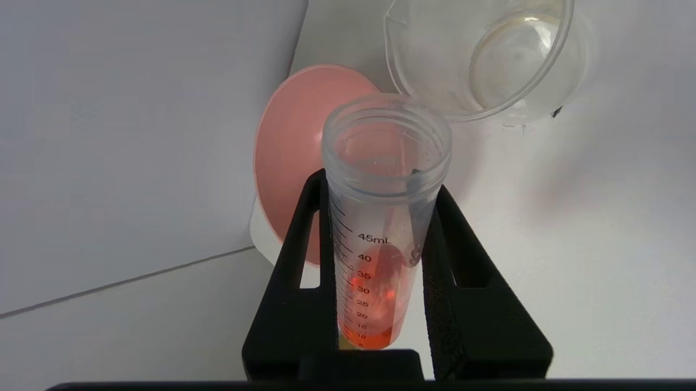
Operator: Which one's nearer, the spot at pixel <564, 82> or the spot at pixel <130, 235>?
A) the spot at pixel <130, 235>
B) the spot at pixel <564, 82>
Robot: B)
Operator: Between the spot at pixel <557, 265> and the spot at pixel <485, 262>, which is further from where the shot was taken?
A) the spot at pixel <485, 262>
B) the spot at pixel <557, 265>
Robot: B)
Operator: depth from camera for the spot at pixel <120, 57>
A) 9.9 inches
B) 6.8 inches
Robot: A)
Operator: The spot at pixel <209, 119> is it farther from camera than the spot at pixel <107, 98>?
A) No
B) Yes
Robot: B)
